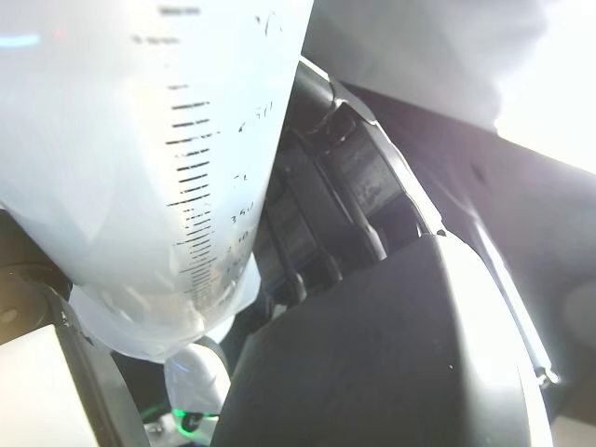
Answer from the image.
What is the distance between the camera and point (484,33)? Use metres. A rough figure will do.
0.31 m, roughly.

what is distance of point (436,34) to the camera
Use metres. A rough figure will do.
Estimated at 0.33 m.

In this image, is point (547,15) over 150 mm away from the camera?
yes

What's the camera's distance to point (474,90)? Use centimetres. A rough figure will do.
36 cm from the camera.

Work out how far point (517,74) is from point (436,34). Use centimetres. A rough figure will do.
It comes to 10 cm.

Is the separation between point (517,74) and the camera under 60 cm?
yes

